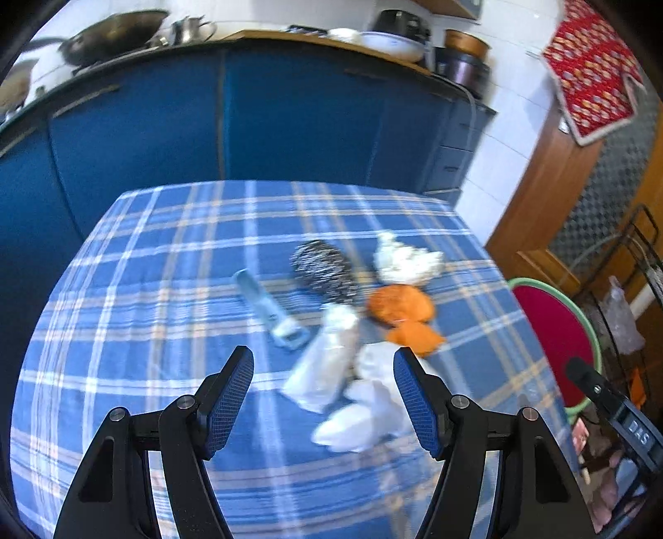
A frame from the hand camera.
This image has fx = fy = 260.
Question: Guess how far the metal scourer at (325, 270) is from the lens. Use cm.
Answer: 20.0 cm.

Question: How far apart, point to point, are the white wad at (404, 259) and the pale blue peeler at (269, 309)? Use cm.
Answer: 12.0 cm.

Question: Report the depth value at the blue plaid cloth at (174, 265). Use cm.
Answer: 22.5 cm.

Question: Tell me if pixel (193, 340) is beyond 10 cm from the camera. Yes or no?
Answer: Yes.

Question: The blue plaid cloth at (174, 265) and the metal scourer at (325, 270): distance? Use cm.
Answer: 15.4 cm.

Question: Camera-to-white wad at (404, 259) range? Use cm.
Answer: 21.1 cm.

